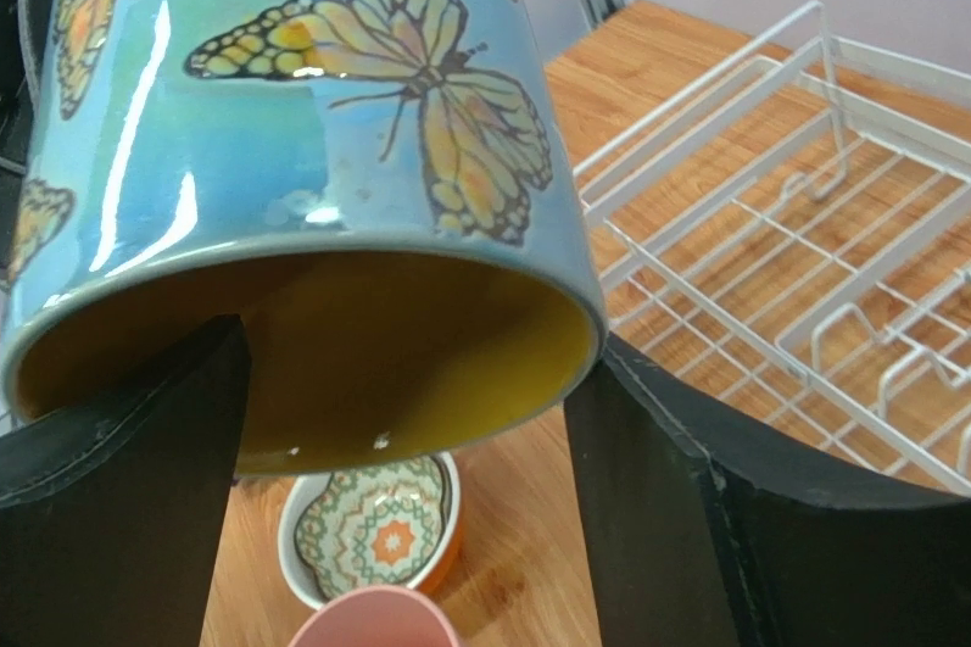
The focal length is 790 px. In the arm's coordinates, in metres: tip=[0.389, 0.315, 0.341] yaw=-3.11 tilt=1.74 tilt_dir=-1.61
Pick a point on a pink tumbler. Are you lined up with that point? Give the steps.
Pink tumbler: pixel (375, 643)
Spot straight below the gripper: (401, 345)
Gap right in the picture ≈ -0.114 m
Gap up in the picture ≈ 0.052 m (measured parallel to the ground, though from here the point appears below the landing spot)
Picture right, in the arm's axes = (cos(yaw), sin(yaw)) = (cos(-3.11), sin(-3.11)) = (-1.000, -0.032)
Picture up, in the arm's axes = (-sin(yaw), cos(yaw)) = (0.032, -1.000)
Move = gap right · picture right + gap up · picture up = -0.114 · (-1.000, -0.032) + 0.052 · (0.032, -1.000) = (0.116, -0.048) m
Goal = tip + move = (0.389, 0.315) + (0.116, -0.048) = (0.505, 0.267) m
Length of the move = √(0.116² + (-0.048)²) = 0.126 m
Lined up (within 0.02 m)? 0.126 ≥ 0.02, so no
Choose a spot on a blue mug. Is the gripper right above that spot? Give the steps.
Blue mug: pixel (299, 174)
Spot straight below the gripper: (401, 345)
Gap right in the picture ≈ 0.015 m (measured parallel to the ground, though from here the point appears left of the landing spot)
Gap up in the picture ≈ -0.030 m (measured parallel to the ground, though from here the point appears above the landing spot)
Picture right, in the arm's axes = (cos(yaw), sin(yaw)) = (cos(-3.11), sin(-3.11)) = (-1.000, -0.032)
Picture up, in the arm's axes = (-sin(yaw), cos(yaw)) = (0.032, -1.000)
Move = gap right · picture right + gap up · picture up = 0.015 · (-1.000, -0.032) + (-0.030) · (0.032, -1.000) = (-0.016, 0.030) m
Goal = tip + move = (0.389, 0.315) + (-0.016, 0.030) = (0.373, 0.345) m
Length of the move = √((-0.016)² + 0.030²) = 0.034 m
Lined up (within 0.02 m)? 0.034 ≥ 0.02, so no
